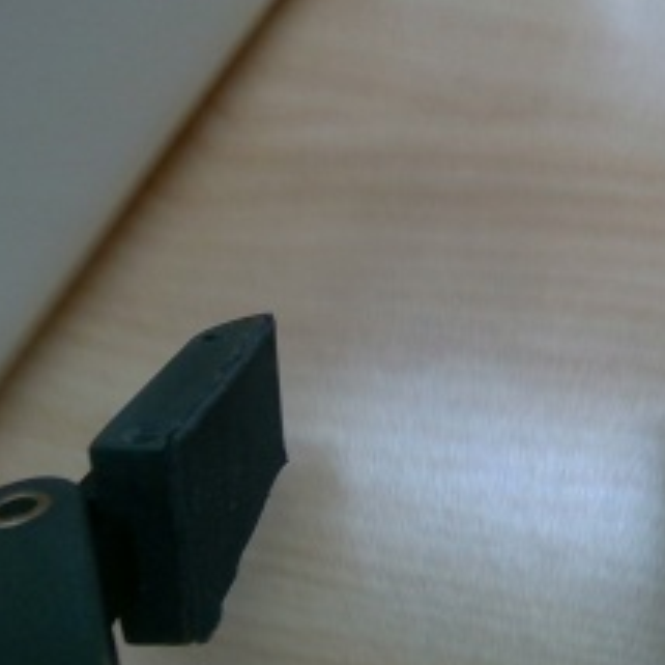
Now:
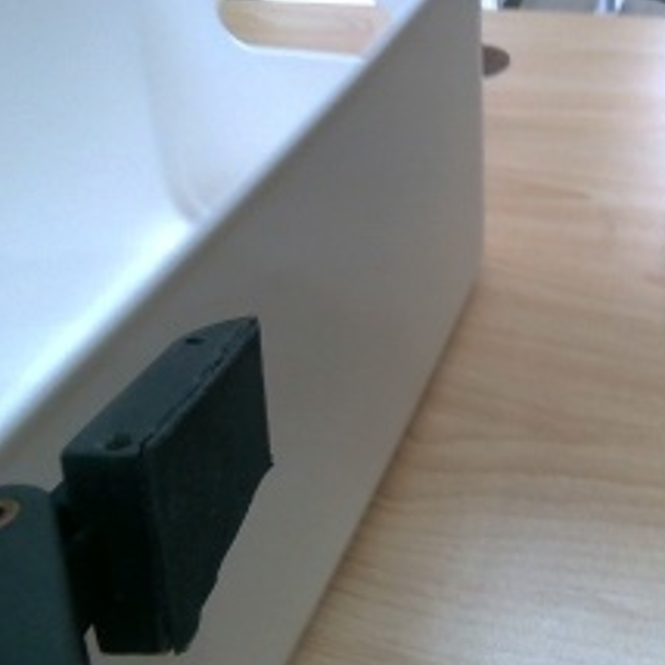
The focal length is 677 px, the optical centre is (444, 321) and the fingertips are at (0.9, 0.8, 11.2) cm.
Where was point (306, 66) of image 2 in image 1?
out of view
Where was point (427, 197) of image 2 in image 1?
out of view
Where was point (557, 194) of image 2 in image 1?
out of view
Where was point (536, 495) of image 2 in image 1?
[419, 192]
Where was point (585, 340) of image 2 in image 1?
out of view
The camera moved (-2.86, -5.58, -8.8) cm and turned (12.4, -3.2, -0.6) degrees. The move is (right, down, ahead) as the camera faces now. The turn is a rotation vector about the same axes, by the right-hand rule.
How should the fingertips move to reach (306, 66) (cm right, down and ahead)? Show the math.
Same point in image 1: out of view, so can't triangulate
Depth by eye ~ 29.6 cm
Right of the camera = (x - centre x) * depth / focal length = (306 - 444) * 29.6 / 677 = -6.0 cm
Down from the camera = (y - centre y) * depth / focal length = (66 - 321) * 29.6 / 677 = -11.1 cm
Offset = (right, down, depth) - fingertips = (-6.0, -11.1, 29.6) - (0.9, 0.8, 11.2) = (-6.9, -11.9, 18.4) cm
If I closed now, would that point be between the fingertips? no
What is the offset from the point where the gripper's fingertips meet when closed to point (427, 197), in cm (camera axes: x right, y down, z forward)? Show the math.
Same point in image 1: out of view, so can't triangulate
Depth by eye ~ 22.7 cm
Right of the camera = (x - centre x) * depth / focal length = (427 - 444) * 22.7 / 677 = -0.6 cm
Down from the camera = (y - centre y) * depth / focal length = (197 - 321) * 22.7 / 677 = -4.2 cm
Offset = (right, down, depth) - fingertips = (-0.6, -4.2, 22.7) - (0.9, 0.8, 11.2) = (-1.5, -5.0, 11.5) cm
If I closed now, would that point be between the fingertips? no
